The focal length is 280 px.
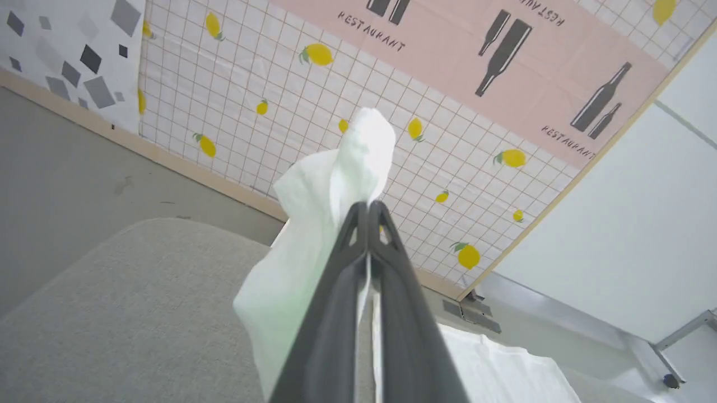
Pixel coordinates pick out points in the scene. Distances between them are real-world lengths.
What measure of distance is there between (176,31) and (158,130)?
325 mm

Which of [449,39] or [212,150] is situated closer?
[449,39]

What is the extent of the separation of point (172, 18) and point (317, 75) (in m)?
0.413

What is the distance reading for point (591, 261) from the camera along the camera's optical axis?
1104 mm

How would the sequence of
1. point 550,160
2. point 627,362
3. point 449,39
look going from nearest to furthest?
point 449,39 < point 550,160 < point 627,362

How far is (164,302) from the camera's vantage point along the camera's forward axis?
28.7 cm

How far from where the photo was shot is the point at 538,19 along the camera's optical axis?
61.2cm

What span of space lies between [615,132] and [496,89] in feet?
1.140

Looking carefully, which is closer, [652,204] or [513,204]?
[513,204]

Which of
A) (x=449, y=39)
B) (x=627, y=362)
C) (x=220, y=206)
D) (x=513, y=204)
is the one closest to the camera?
(x=449, y=39)

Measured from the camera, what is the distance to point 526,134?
73.4 cm

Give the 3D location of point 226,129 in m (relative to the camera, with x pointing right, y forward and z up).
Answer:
(-0.402, 0.847, 0.194)

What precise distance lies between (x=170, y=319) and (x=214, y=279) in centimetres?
6.6

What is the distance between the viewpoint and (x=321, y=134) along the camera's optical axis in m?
0.811

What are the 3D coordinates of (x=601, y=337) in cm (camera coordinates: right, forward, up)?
(120.6, 128.1, -71.8)

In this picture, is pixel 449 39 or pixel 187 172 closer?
pixel 449 39

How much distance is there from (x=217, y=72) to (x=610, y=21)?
987mm

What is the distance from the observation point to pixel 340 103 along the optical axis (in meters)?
0.761

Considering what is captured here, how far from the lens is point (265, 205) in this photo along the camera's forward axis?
96.9cm

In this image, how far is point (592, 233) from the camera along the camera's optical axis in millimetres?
1043

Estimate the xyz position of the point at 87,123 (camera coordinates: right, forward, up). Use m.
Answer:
(-0.931, 0.915, 0.236)

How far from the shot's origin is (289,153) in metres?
0.856

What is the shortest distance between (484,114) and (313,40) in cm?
48.4
